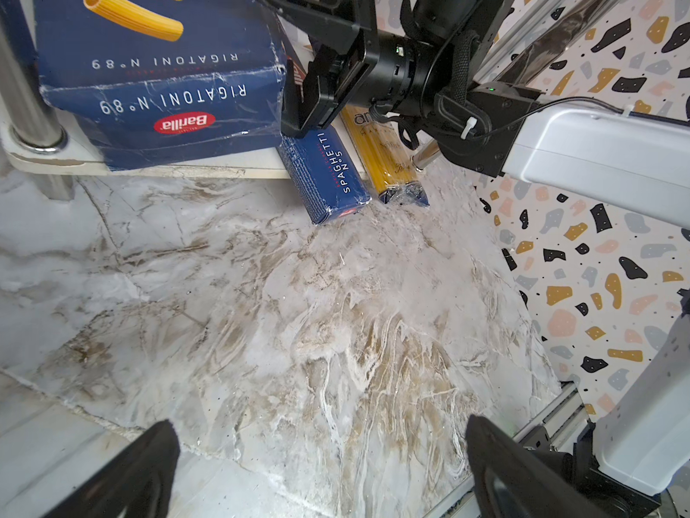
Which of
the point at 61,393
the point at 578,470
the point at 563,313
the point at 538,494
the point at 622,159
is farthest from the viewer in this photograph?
the point at 563,313

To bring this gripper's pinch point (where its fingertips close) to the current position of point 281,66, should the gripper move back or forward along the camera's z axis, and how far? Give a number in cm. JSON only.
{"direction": "forward", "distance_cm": 10.3}

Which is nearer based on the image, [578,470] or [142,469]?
[142,469]

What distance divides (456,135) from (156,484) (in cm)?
28.6

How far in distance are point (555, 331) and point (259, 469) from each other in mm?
728

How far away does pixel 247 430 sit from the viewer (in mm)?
259

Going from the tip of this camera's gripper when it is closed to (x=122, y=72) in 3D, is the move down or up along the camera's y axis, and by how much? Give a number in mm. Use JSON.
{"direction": "up", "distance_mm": 151}

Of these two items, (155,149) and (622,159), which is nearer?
(155,149)

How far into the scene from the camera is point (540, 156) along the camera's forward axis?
24.9 cm

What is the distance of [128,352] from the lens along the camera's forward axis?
227 mm

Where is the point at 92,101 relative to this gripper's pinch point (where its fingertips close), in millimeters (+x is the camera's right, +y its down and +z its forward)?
(-133, -135, 59)

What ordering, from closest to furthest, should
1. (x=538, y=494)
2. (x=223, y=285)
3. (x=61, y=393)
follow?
(x=538, y=494) < (x=61, y=393) < (x=223, y=285)

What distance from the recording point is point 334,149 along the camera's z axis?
1.040 ft

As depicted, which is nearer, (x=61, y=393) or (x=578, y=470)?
(x=61, y=393)

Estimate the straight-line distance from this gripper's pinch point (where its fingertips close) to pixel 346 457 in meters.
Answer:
0.257

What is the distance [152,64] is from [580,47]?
83.9cm

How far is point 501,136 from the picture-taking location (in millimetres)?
251

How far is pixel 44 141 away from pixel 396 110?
280 millimetres

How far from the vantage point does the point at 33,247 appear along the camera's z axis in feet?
0.707

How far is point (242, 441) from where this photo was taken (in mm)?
253

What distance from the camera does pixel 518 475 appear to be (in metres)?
0.073

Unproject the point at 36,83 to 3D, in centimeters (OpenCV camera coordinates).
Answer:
(-18.1, -9.7, 16.0)

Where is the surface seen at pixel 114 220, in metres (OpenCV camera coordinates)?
(-0.216, -0.034, 0.257)

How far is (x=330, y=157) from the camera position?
311 millimetres

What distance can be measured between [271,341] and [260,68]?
0.231 metres

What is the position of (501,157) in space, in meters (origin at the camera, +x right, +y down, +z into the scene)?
(0.130, -0.079, 0.257)

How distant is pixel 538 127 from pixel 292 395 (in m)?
0.311
